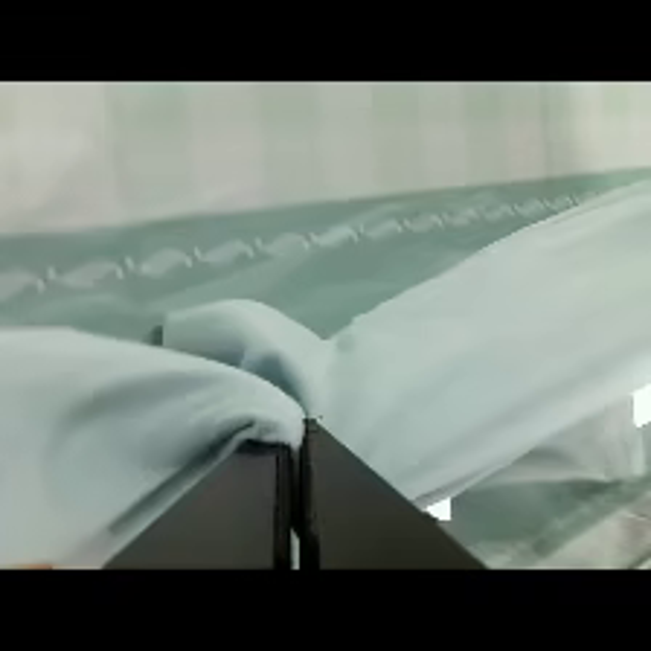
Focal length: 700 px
Which lies at the greater depth: the point at (x=440, y=231) or the point at (x=225, y=257)?
Answer:
point at (x=440, y=231)
Does the camera see the point at (x=239, y=126) at a greater distance than the point at (x=422, y=135)?
Answer:
No.
What distance separates the point at (x=123, y=239) from the point at (x=440, y=231), in centimetres?
Answer:
20.2
Kindly provide the distance between the point at (x=239, y=126) and the point at (x=306, y=251). Use centimetres.
Answer:
7.2
